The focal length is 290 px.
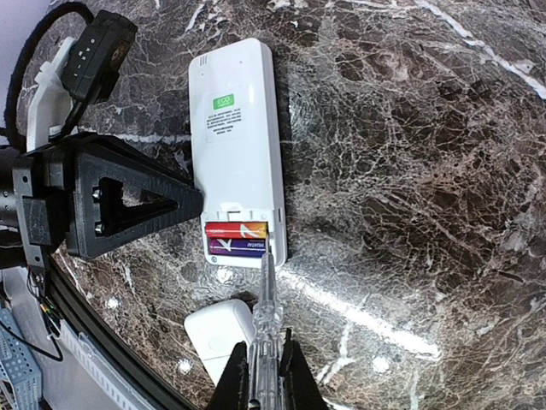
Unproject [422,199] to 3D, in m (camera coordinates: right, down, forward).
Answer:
(0.078, -0.003, 0.139)

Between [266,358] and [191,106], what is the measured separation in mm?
151

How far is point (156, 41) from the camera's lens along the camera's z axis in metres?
0.209

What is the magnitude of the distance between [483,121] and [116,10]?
342mm

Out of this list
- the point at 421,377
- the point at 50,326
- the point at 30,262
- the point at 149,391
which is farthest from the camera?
the point at 50,326

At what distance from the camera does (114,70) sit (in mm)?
148

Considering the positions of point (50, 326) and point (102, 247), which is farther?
point (50, 326)

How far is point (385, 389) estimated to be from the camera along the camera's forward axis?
151mm

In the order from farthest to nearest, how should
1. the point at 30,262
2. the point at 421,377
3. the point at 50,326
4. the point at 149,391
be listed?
the point at 50,326
the point at 149,391
the point at 421,377
the point at 30,262

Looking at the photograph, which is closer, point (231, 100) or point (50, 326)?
point (231, 100)

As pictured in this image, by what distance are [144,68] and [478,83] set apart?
0.245 meters

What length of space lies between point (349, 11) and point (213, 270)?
0.190m

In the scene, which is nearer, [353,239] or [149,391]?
[353,239]

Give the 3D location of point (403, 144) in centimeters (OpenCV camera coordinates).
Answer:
(6.9, -3.2, 14.2)

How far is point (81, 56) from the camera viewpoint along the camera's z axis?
0.392 feet

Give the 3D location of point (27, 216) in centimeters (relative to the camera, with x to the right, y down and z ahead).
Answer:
(-12.3, 0.6, 11.2)

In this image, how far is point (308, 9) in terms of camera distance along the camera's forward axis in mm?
155

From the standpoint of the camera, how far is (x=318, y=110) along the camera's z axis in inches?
6.27

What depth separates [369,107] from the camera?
0.483ft

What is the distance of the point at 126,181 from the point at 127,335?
18.9 cm

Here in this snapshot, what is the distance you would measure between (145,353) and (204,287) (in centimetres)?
11.9

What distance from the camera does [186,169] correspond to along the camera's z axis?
20.1cm

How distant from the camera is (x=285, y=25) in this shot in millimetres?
163
